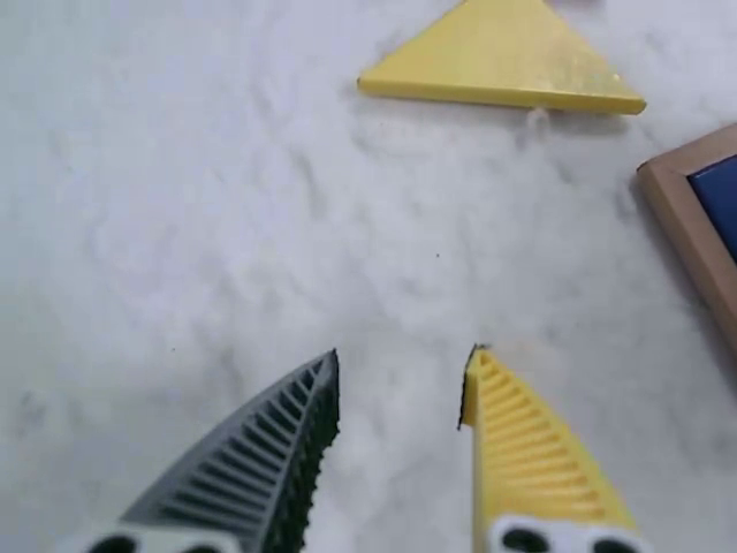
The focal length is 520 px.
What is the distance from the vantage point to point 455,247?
0.16 m

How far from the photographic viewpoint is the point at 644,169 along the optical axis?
0.15 metres

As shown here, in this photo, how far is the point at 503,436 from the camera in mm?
104

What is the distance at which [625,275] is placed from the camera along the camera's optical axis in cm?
15.5

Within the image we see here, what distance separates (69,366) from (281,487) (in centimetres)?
10.2

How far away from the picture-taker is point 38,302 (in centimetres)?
16.2

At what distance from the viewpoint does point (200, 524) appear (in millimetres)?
83

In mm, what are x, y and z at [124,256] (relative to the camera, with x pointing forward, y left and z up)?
(162, 71, 4)

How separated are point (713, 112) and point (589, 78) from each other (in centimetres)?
4.0

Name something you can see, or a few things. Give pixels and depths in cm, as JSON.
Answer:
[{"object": "yellow triangle", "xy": [507, 59], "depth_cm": 15.7}]

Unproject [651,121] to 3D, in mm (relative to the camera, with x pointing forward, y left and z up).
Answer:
(158, -89, 45)

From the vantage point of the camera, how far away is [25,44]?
17.4 centimetres

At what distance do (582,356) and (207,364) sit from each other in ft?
0.36

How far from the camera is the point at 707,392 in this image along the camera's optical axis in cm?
15.3

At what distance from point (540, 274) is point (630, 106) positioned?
5.5 centimetres
